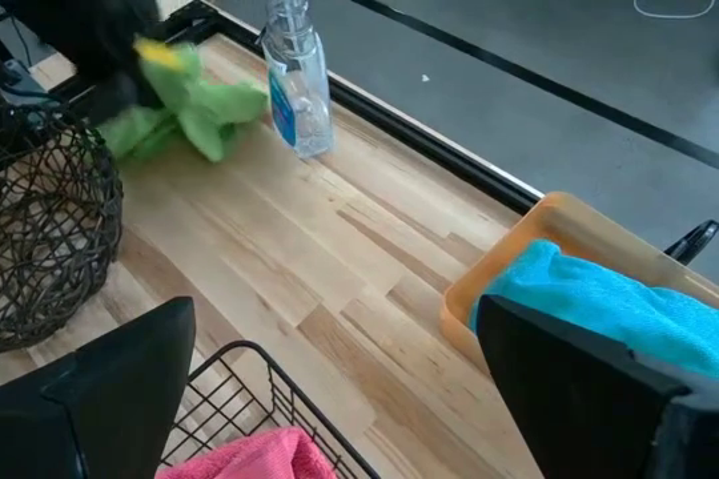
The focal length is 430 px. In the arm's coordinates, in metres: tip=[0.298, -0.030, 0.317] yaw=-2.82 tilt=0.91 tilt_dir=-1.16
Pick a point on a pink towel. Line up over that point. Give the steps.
Pink towel: pixel (276, 454)
Going straight down, the gripper lands at: (359, 450)
Error right in the picture ≈ -0.060 m
Error up in the picture ≈ -0.009 m
Picture right, in the arm's axes = (cos(yaw), sin(yaw)) = (cos(-2.82), sin(-2.82)) = (-0.949, -0.316)
Picture up, in the arm's axes = (-sin(yaw), cos(yaw)) = (0.316, -0.949)
Move = error right · picture right + error up · picture up = -0.060 · (-0.949, -0.316) + (-0.009) · (0.316, -0.949) = (0.054, 0.028) m
Target = tip + move = (0.298, -0.030) + (0.054, 0.028) = (0.352, -0.002) m
Distance to move = √(0.054² + 0.028²) = 0.061 m
Lined up to begin with (within 0.02 m)? 0.061 ≥ 0.02, so no
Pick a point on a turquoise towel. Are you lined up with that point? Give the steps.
Turquoise towel: pixel (661, 321)
Going straight down, the gripper lands at: (359, 450)
Error right in the picture ≈ 0.238 m
Error up in the picture ≈ 0.079 m
Picture right, in the arm's axes = (cos(yaw), sin(yaw)) = (cos(-2.82), sin(-2.82)) = (-0.949, -0.316)
Picture up, in the arm's axes = (-sin(yaw), cos(yaw)) = (0.316, -0.949)
Move = error right · picture right + error up · picture up = 0.238 · (-0.949, -0.316) + 0.079 · (0.316, -0.949) = (-0.201, -0.150) m
Target = tip + move = (0.298, -0.030) + (-0.201, -0.150) = (0.097, -0.180) m
Distance to move = √((-0.201)² + (-0.150)²) = 0.251 m
Lined up (within 0.02 m)? 0.251 ≥ 0.02, so no
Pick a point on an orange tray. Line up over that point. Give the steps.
Orange tray: pixel (563, 221)
Going straight down, the gripper lands at: (359, 450)
Error right in the picture ≈ 0.218 m
Error up in the picture ≈ 0.201 m
Picture right, in the arm's axes = (cos(yaw), sin(yaw)) = (cos(-2.82), sin(-2.82)) = (-0.949, -0.316)
Picture up, in the arm's axes = (-sin(yaw), cos(yaw)) = (0.316, -0.949)
Move = error right · picture right + error up · picture up = 0.218 · (-0.949, -0.316) + 0.201 · (0.316, -0.949) = (-0.143, -0.260) m
Target = tip + move = (0.298, -0.030) + (-0.143, -0.260) = (0.155, -0.290) m
Distance to move = √((-0.143)² + (-0.260)²) = 0.297 m
Lined up to begin with (within 0.02 m)? 0.297 ≥ 0.02, so no
